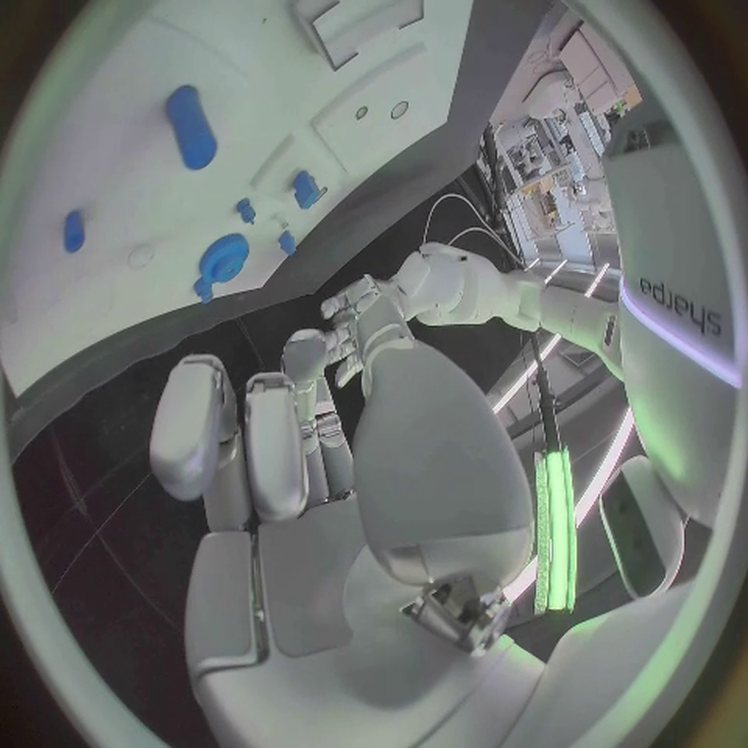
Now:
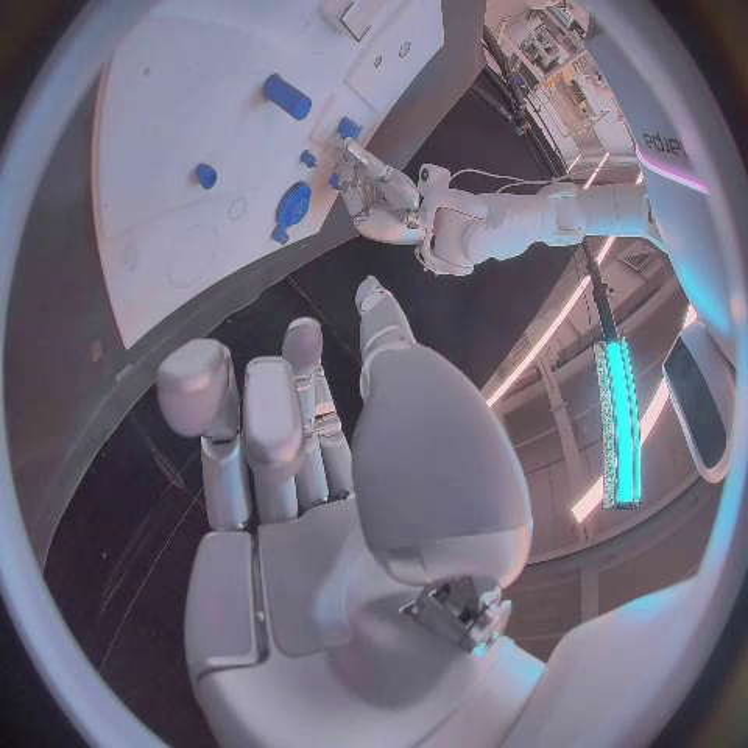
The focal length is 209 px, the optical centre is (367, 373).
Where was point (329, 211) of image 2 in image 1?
[277, 268]
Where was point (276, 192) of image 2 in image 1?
[199, 242]
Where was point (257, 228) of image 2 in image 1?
[173, 279]
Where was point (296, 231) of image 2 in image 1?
[228, 286]
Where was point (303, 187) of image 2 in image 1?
[238, 241]
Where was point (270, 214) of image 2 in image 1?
[190, 265]
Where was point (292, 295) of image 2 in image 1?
[230, 334]
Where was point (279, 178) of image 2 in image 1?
[204, 227]
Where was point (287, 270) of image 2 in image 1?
[217, 321]
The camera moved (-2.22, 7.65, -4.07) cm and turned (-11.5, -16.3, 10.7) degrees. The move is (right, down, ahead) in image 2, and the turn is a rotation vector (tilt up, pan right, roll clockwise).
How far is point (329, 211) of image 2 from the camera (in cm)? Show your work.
In image 1: (277, 268)
Lens distortion: too large to triangulate
Depth by eye ≈ 38.6 cm
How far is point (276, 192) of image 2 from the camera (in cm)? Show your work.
In image 1: (199, 242)
Lens distortion: too large to triangulate
Depth by eye ≈ 20.9 cm
